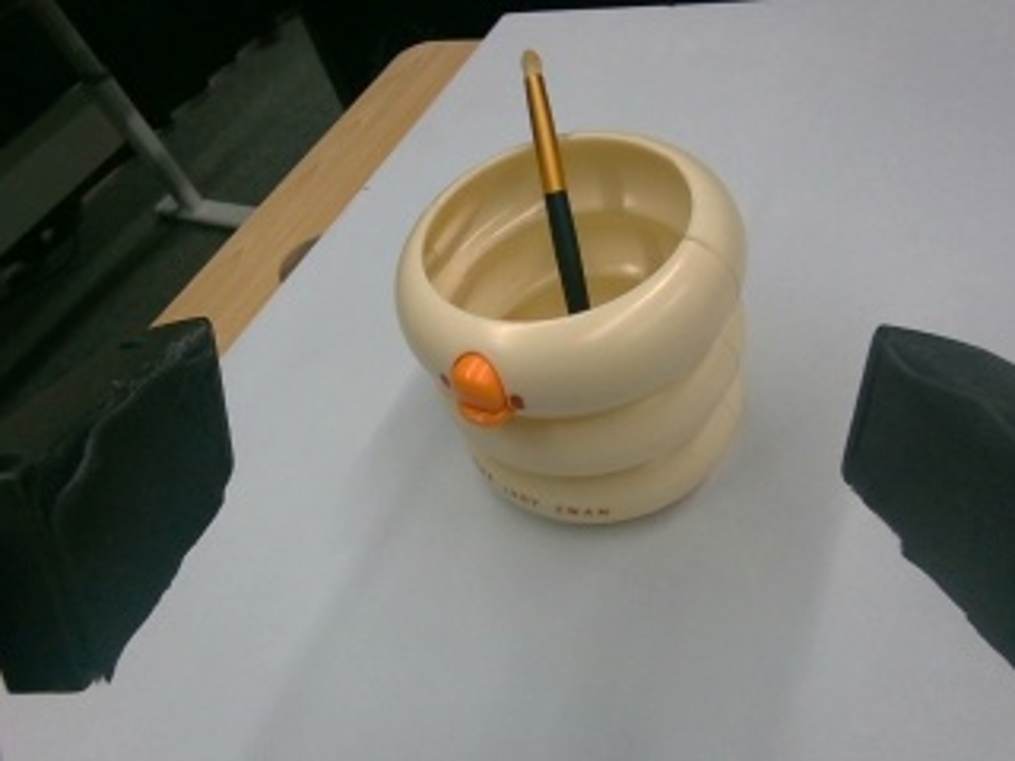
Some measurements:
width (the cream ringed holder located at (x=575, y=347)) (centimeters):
12.1
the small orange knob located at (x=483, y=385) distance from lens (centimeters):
18.0
